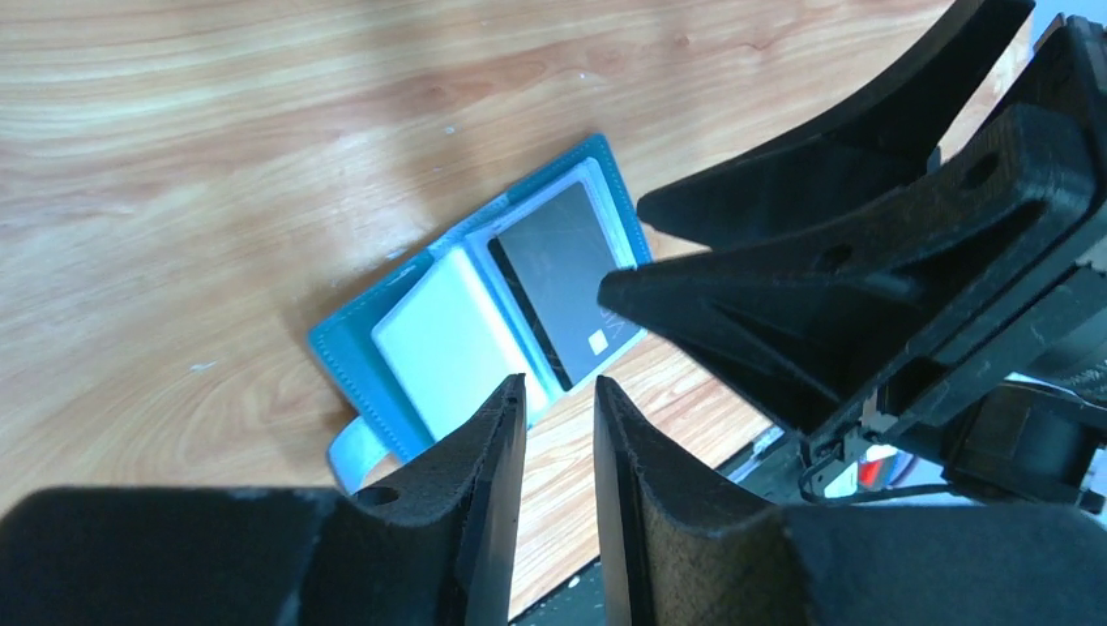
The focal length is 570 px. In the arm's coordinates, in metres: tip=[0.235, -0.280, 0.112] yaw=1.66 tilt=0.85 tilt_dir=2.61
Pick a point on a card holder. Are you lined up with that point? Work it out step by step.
Card holder: at (448, 279)
Going straight down, the gripper lands at: (433, 316)
Error right in the picture: about 0.007 m
Error up in the picture: about 0.013 m
Picture right, in the arm's axes = (cos(yaw), sin(yaw)) = (cos(1.66), sin(1.66)) = (-0.089, 0.996)
Picture up, in the arm's axes = (-sin(yaw), cos(yaw)) = (-0.996, -0.089)
Move = error right * picture right + error up * picture up = 0.007 * (-0.089, 0.996) + 0.013 * (-0.996, -0.089) = (-0.014, 0.006) m
Goal = tip + move = (0.235, -0.280) + (-0.014, 0.006) = (0.221, -0.274) m
Length of the move = sqrt((-0.014)^2 + 0.006^2) = 0.015 m
Lined up (within 0.02 m)? 0.015 < 0.02, so yes
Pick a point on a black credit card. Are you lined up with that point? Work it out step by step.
Black credit card: at (551, 253)
Going straight down, the gripper lands at: (433, 316)
Error right in the picture: about 0.057 m
Error up in the picture: about 0.021 m
Picture right, in the arm's axes = (cos(yaw), sin(yaw)) = (cos(1.66), sin(1.66)) = (-0.089, 0.996)
Picture up, in the arm's axes = (-sin(yaw), cos(yaw)) = (-0.996, -0.089)
Move = error right * picture right + error up * picture up = 0.057 * (-0.089, 0.996) + 0.021 * (-0.996, -0.089) = (-0.026, 0.055) m
Goal = tip + move = (0.235, -0.280) + (-0.026, 0.055) = (0.209, -0.225) m
Length of the move = sqrt((-0.026)^2 + 0.055^2) = 0.061 m
Lined up (within 0.02 m)? 0.061 >= 0.02, so no
